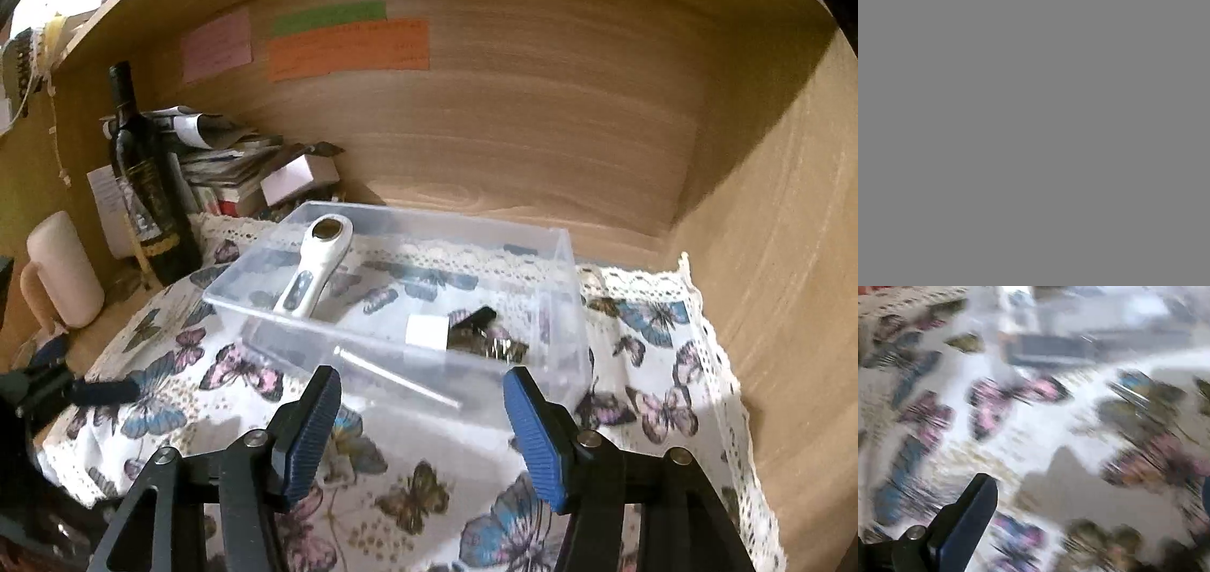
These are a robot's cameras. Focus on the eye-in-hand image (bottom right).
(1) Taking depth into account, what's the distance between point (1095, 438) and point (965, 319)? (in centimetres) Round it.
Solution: Roughly 19 cm.
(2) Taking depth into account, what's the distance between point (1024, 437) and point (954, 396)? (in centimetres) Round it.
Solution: Roughly 7 cm.
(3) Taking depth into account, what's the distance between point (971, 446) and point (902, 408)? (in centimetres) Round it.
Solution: Roughly 8 cm.
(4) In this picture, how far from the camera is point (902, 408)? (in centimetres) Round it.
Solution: Roughly 21 cm.
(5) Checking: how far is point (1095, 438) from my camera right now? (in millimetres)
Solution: Roughly 183 mm.
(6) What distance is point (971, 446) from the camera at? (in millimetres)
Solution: Roughly 189 mm.
